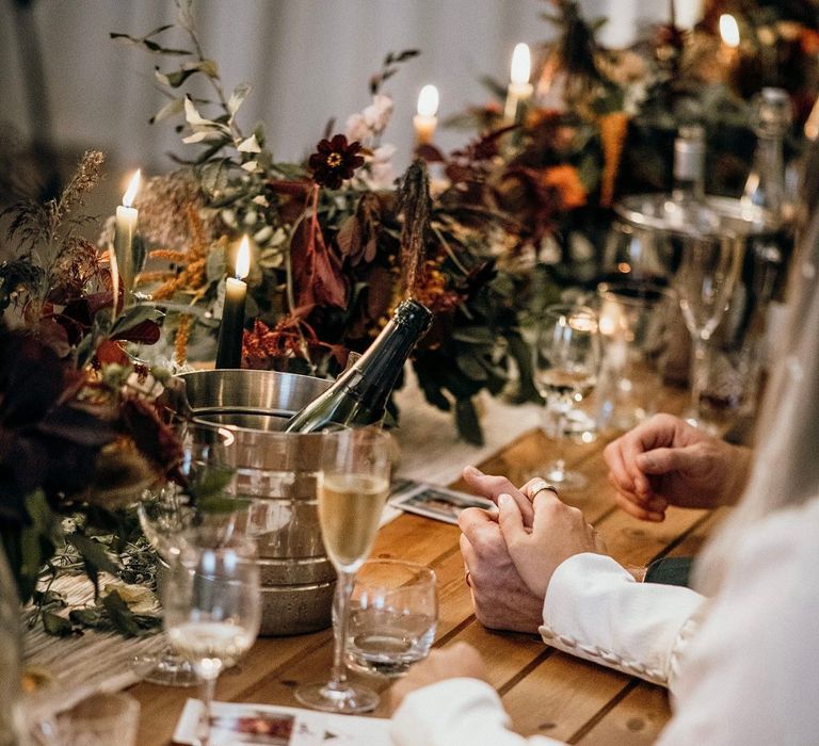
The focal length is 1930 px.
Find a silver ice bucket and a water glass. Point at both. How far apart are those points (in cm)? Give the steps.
Silver ice bucket: at (274, 487), depth ≈ 145.2 cm
Water glass: at (631, 350), depth ≈ 221.5 cm
Difference in the image plane ≈ 37.4 cm
Depth difference = 221.5 - 145.2 = 76.3 cm
Total distance = √(difference in the image plane² + depth difference²) = √(37.4² + 76.3²) = 85.0 cm
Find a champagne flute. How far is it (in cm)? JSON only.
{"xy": [349, 545], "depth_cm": 137.9}
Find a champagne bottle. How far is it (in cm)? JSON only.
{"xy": [367, 376], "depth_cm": 154.5}
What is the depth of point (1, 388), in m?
1.322
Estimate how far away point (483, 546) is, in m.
1.565
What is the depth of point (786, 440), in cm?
125.3
